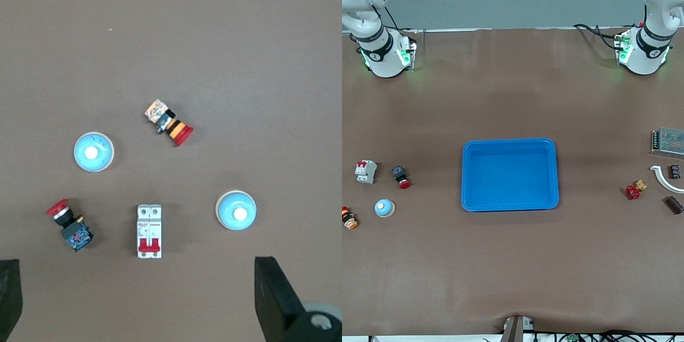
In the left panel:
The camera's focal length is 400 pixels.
Input: Estimate the distance between the fingertips and the breaker at 151,230.
[A] 40 inches
[B] 26 inches
[C] 62 inches
[D] 17 inches
Output: [D]
